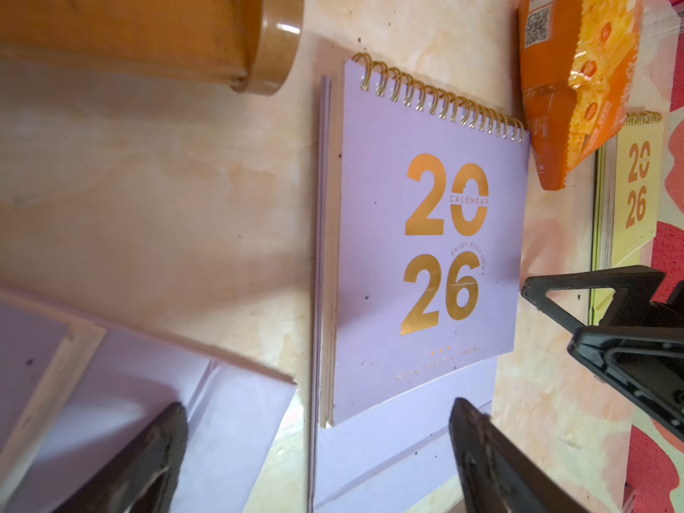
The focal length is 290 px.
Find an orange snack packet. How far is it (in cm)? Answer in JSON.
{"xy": [577, 36], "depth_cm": 14.9}
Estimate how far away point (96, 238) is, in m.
0.084
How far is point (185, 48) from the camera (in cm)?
6.9
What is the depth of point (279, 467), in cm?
12.4
